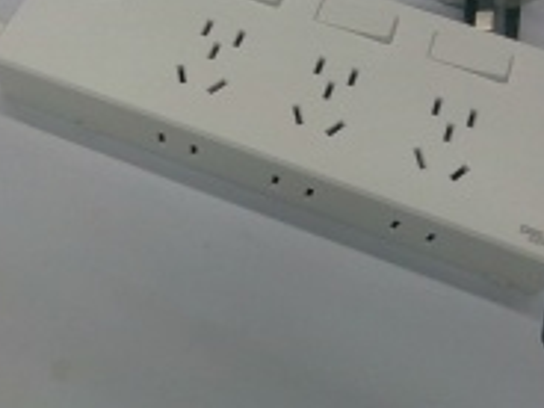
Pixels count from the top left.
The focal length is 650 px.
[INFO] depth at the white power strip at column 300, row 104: 9.0 inches
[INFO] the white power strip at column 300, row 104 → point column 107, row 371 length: 4.4 inches
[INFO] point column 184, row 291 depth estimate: 8.6 inches
